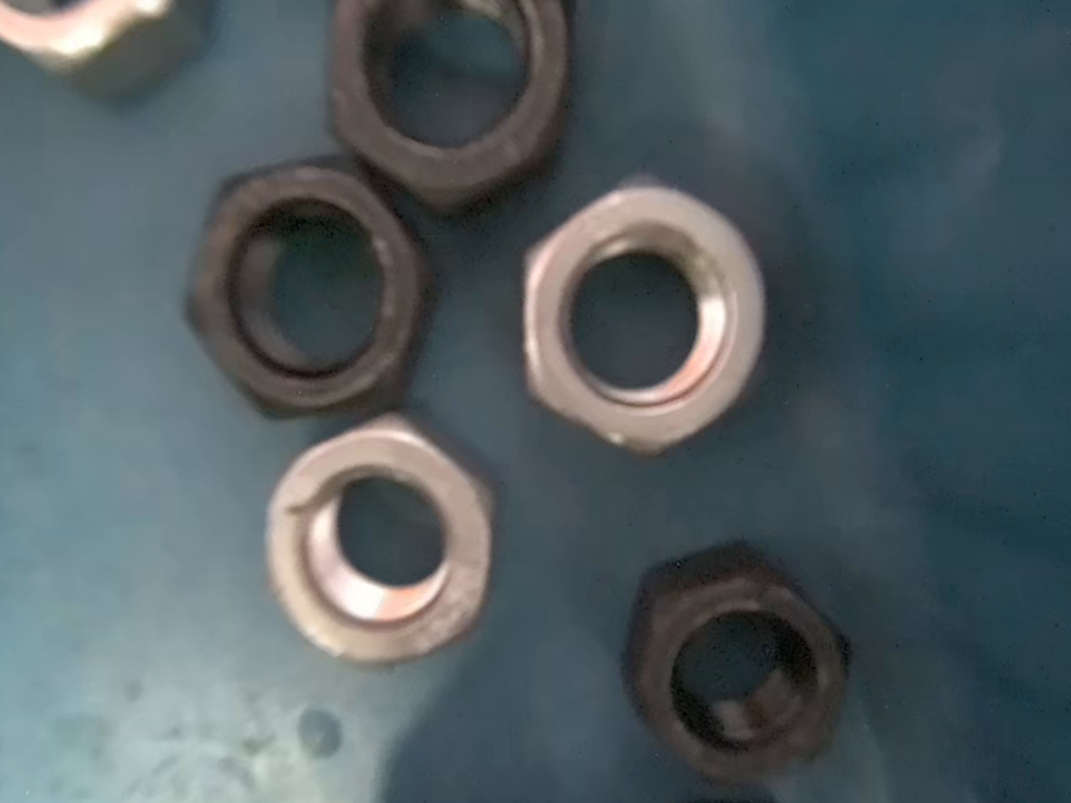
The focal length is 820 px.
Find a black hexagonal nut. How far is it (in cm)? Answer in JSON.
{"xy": [746, 734], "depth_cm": 9.0}
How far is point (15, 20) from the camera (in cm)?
8.6
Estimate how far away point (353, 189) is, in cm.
8.4
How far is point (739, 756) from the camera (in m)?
0.09
